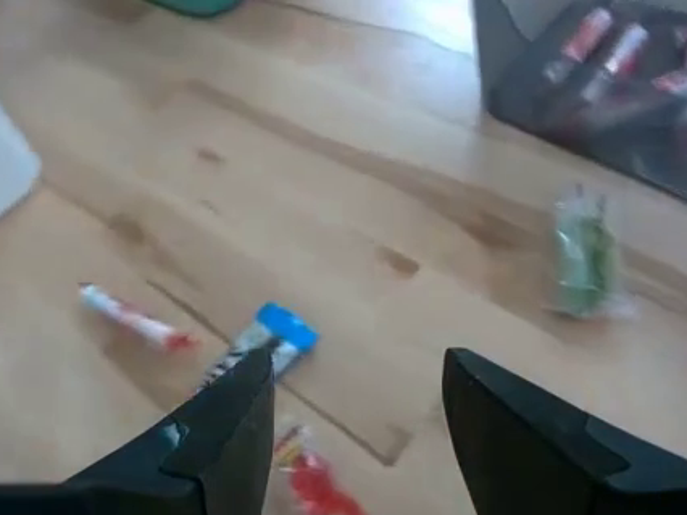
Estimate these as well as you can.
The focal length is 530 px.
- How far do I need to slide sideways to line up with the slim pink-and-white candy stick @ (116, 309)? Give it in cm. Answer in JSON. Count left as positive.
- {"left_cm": 11.7}
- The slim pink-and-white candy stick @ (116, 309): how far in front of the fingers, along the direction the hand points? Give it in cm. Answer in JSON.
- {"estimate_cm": 15.2}
